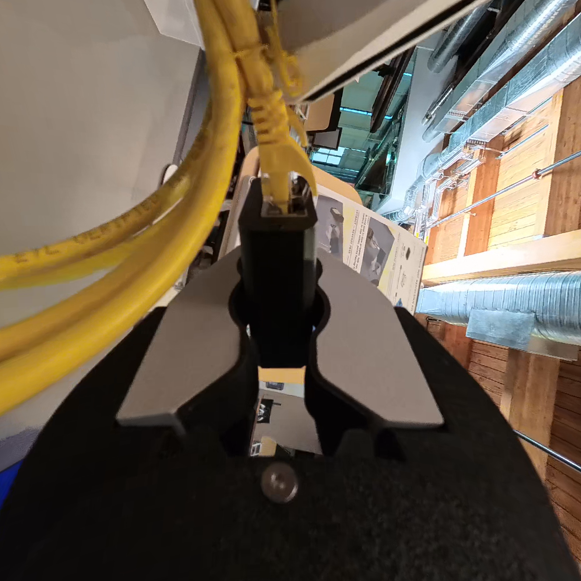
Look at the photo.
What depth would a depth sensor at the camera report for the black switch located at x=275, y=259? 7.8 centimeters
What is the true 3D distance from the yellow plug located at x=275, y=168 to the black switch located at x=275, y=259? 2.4 centimeters
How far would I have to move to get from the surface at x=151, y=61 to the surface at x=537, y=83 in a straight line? 387.9 centimeters
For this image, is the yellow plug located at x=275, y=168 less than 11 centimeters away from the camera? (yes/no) yes
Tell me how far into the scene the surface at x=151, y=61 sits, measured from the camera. 32.7 centimeters
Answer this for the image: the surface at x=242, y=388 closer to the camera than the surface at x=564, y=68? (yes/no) yes
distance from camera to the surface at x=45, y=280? 7.7 centimeters
